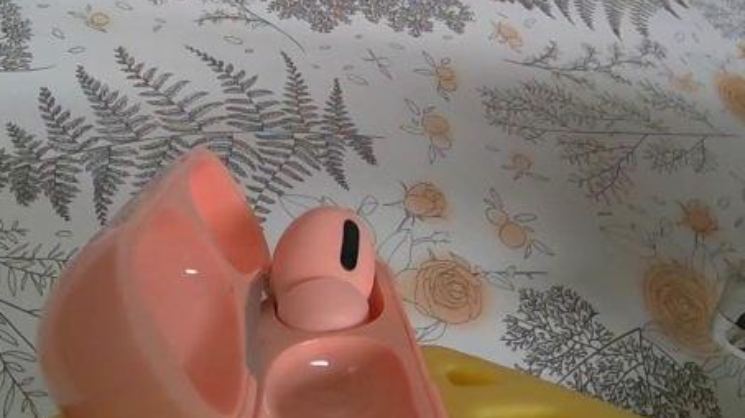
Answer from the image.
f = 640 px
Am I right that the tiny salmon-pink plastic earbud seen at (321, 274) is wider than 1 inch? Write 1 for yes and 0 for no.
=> 0
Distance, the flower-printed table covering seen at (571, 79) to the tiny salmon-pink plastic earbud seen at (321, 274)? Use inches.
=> 11.5
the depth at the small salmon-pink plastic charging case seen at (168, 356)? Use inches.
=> 2.3
